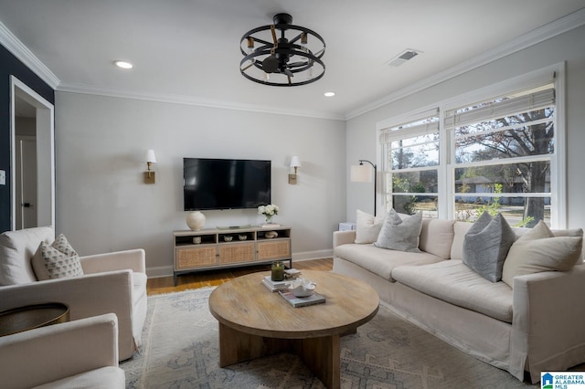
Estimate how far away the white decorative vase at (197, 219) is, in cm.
393.9
